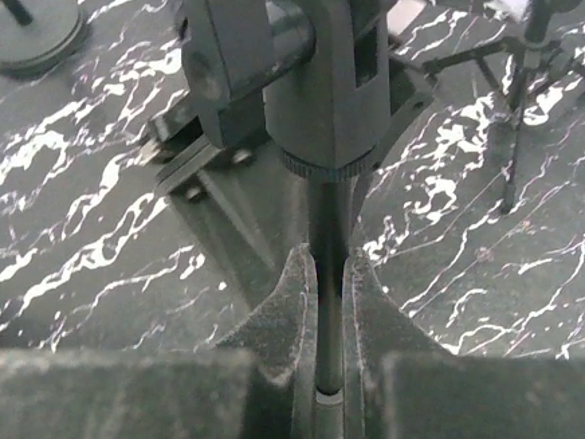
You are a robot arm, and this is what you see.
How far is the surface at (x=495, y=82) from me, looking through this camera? 43.4 centimeters
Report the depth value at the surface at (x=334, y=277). 12.1 centimeters
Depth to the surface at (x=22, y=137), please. 52.8 centimeters
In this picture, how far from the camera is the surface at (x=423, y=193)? 43.0 centimeters
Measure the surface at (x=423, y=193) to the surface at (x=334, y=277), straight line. 32.6 centimeters
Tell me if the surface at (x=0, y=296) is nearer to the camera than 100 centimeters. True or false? True
